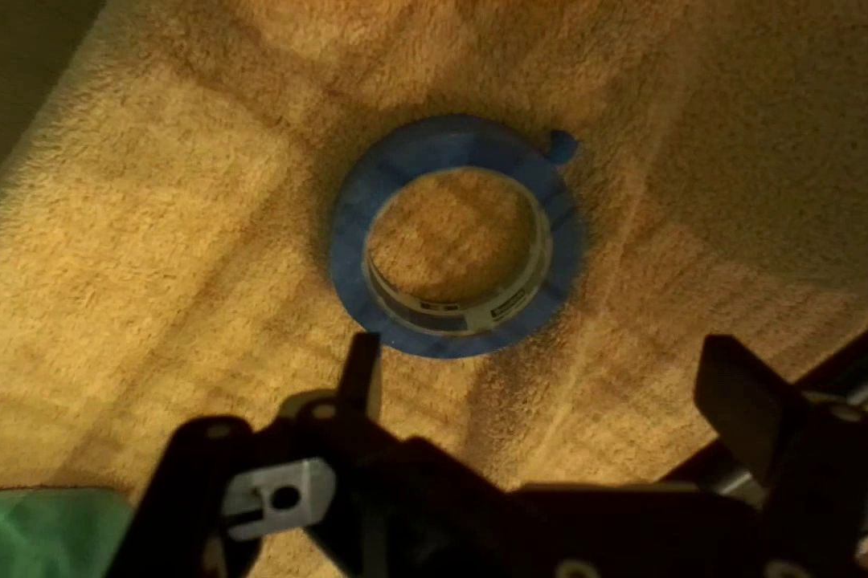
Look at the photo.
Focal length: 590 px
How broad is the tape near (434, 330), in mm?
around 108 millimetres
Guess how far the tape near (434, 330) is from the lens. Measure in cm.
around 28 centimetres
